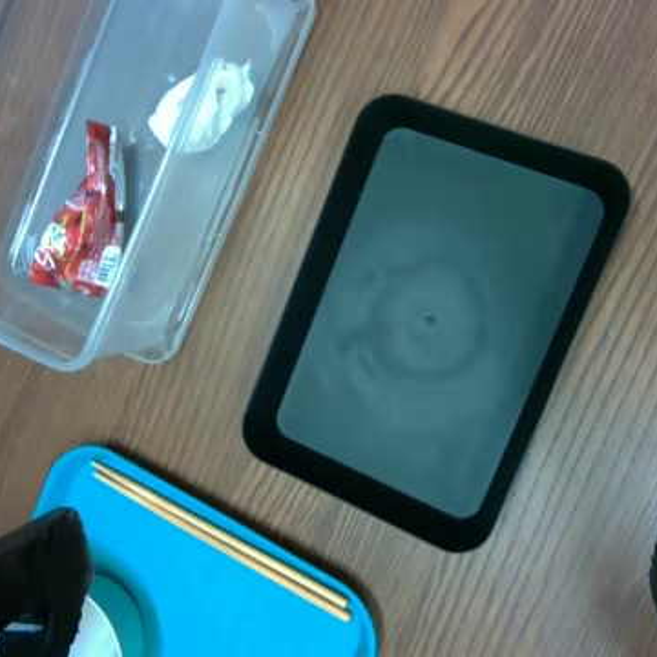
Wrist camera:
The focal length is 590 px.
Question: how much do we shift the wrist sideways to center the fingers on the teal tray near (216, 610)
Answer: left: 122 mm

Question: how far left or right do the fingers have to go to be in line with the wooden chopstick
Answer: left: 104 mm

Question: How far is it, along the gripper's heading, from the fingertips to the teal tray?
Answer: 261 mm

Question: Compute the distance along the gripper's forward axis from the finger tips to the wooden chopstick.
Answer: 275 mm

